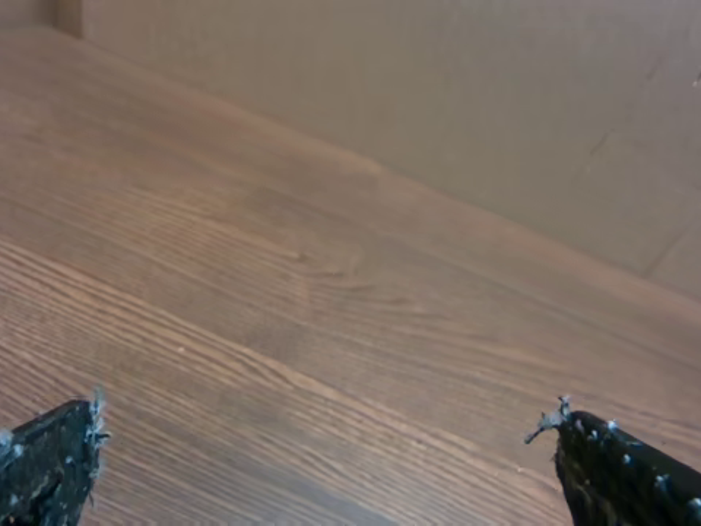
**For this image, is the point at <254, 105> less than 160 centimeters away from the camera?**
Yes

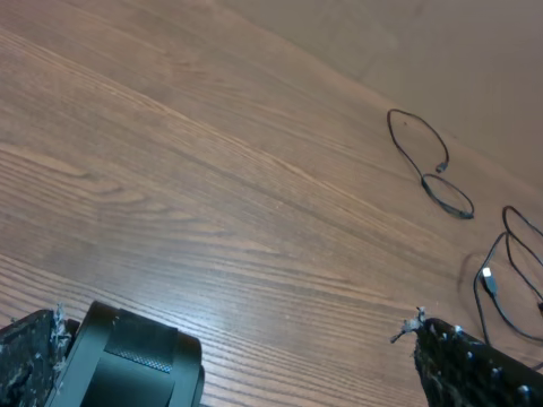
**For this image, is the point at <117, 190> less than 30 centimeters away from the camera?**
No

